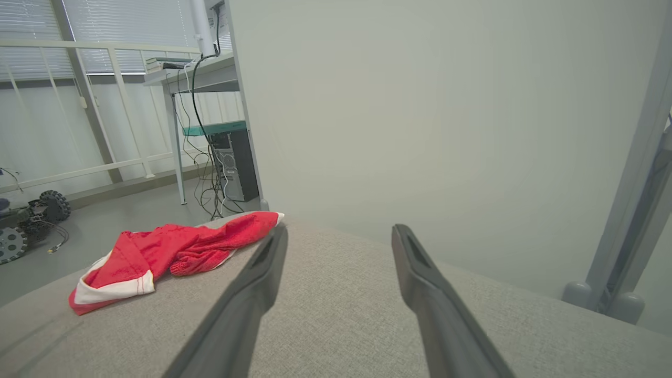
- Going by depth from the camera, is the spot at pixel (263, 24) the nearer one relative to the garment near (172, 252)?
1. No
2. Yes
- 1.
- i need the depth for the spot at pixel (95, 212)
1. 6.06 m
2. 3.35 m
3. 1.85 m
4. 10.95 m
- 3.
- Which one's nearer, the spot at pixel (408, 350) or the spot at pixel (567, 134)?
1. the spot at pixel (567, 134)
2. the spot at pixel (408, 350)
- 2.
- depth from camera for the spot at pixel (113, 186)
1. 2.12 m
2. 4.09 m
3. 1.10 m
- 1.
- what is distance between the spot at pixel (95, 212) and the garment near (172, 252)
1. 4.89 m
2. 3.26 m
3. 7.33 m
4. 2.18 m
- 4.
- the depth at the spot at pixel (72, 73)?
1. 0.50 m
2. 0.95 m
3. 1.82 m
4. 0.26 m
- 3.
- For this image, determine the depth of the spot at pixel (55, 80).
1. 0.99 m
2. 0.55 m
3. 0.31 m
4. 1.77 m
- 4.
